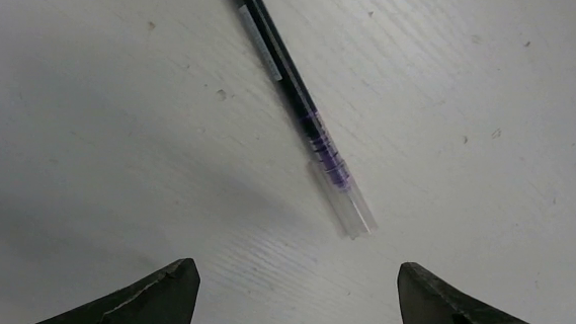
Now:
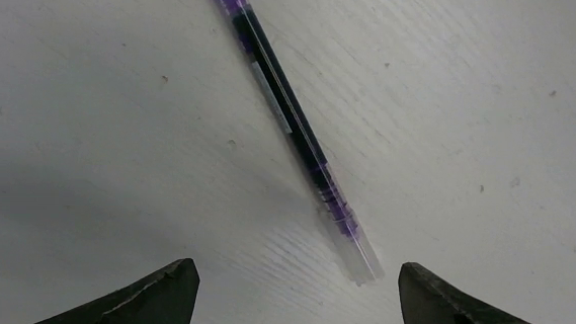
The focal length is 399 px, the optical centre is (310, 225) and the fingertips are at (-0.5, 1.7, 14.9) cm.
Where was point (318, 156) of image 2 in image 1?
[307, 104]
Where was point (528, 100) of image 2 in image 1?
[505, 51]
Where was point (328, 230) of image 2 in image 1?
[320, 182]
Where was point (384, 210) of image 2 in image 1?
[373, 160]
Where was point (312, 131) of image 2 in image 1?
[301, 78]
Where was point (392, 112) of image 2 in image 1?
[377, 62]
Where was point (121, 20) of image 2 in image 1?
out of view
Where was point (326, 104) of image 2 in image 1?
[313, 53]
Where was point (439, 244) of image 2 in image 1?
[428, 196]
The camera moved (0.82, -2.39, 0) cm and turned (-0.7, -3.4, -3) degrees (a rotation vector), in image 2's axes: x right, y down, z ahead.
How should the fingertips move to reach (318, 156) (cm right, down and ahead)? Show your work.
Same point in image 1: (307, 104)
Lens distortion: small
With the camera's turn undone = (307, 104) rotated by (0.7, 3.4, 3) degrees = (337, 99)
Shift in y = 99 - 156 = -57 px
Pixels from centre = 99 - 225 = -126 px
Depth = (focal length * move down - pixels from centre * move ahead) / shift = (399 * (-2.39) - (-126) * 0) / (-57) = (-953.61 - 0) / (-57) = -953.61 / (-57) = 16.7 cm
Right of the camera = (x - centre x) * depth / focal length = (318 - 310) * 16.7 / 399 = 0.3 cm
Down from the camera = (y - centre y) * depth / focal length = (156 - 225) * 16.7 / 399 = -2.9 cm
Offset = (right, down, depth) - fingertips = (0.3, -2.9, 16.7) - (-0.5, 1.7, 14.9) = (0.8, -4.6, 1.8) cm
Would the fingertips close on that exact spot? no
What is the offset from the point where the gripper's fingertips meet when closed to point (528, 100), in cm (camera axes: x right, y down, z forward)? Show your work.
Same point in image 1: (505, 51)
Lens distortion: small
With the camera's turn undone = (505, 51) rotated by (0.7, 3.4, 3) degrees = (546, 51)
Shift in y = 51 - 100 = -49 px
Pixels from centre = 51 - 225 = -174 px
Depth = (focal length * move down - pixels from centre * move ahead) / shift = (399 * (-2.39) - (-174) * 0) / (-49) = (-953.61 - 0) / (-49) = -953.61 / (-49) = 19.5 cm
Right of the camera ≈ 10.8 cm
Down from the camera ≈ -6.2 cm
Offset = (right, down, depth) - fingertips = (10.8, -6.2, 19.5) - (-0.5, 1.7, 14.9) = (11.3, -7.9, 4.6) cm
Would the fingertips close on that exact spot? no
